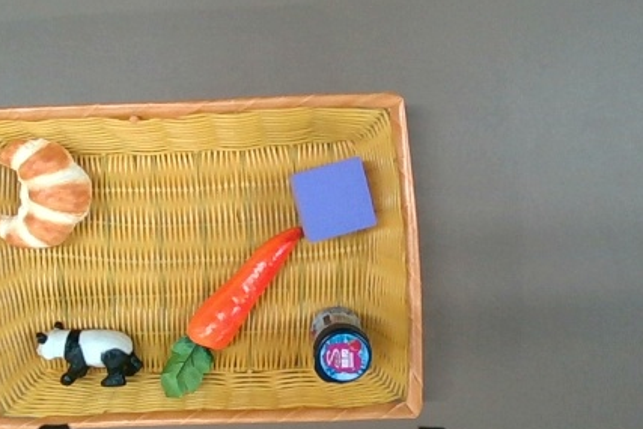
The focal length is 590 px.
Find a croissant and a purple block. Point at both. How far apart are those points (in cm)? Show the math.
Croissant: pixel (56, 185), depth ≈ 50.9 cm
Purple block: pixel (333, 200), depth ≈ 49.5 cm
Difference across the image ≈ 24.1 cm
Depth difference = 50.9 - 49.5 = 1.4 cm
Total distance = sqrt(difference across the image^2 + depth difference^2) = sqrt(24.1^2 + 1.4^2) = 24.1 cm
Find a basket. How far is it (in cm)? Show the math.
Location: (190, 175)
Edges: (177, 103), (191, 423)
Size in the image = sqrt((191 - 177)^2 + (423 - 103)^2) = 320 px
Real size ≈ 27.8 cm
Depth = focal length * real size / size in the image = 590 * 27.8 / 320 = 51.3 cm
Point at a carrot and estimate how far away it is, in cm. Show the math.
Location: (217, 321)
Edges: (202, 343), (275, 235)
Size in the image = sqrt((275 - 202)^2 + (343 - 235)^2) = 130 px
Real size ≈ 11.9 cm
Depth = focal length * real size / size in the image = 590 * 11.9 / 130 = 54.0 cm
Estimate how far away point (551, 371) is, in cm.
57.8
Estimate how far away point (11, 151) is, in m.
0.52
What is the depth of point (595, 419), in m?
0.58
